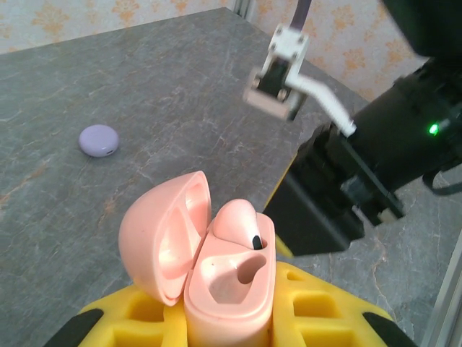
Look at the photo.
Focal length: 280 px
- Find the distance between the closed lilac round case at [98, 139] and the camera. I need it in centimetres. Answer in JSON.
- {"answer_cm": 37.0}
- Planning a pinch grasp on the closed lilac round case at [98, 139]: how wide is it, in centimetres? Answer in JSON.
- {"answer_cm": 4.9}
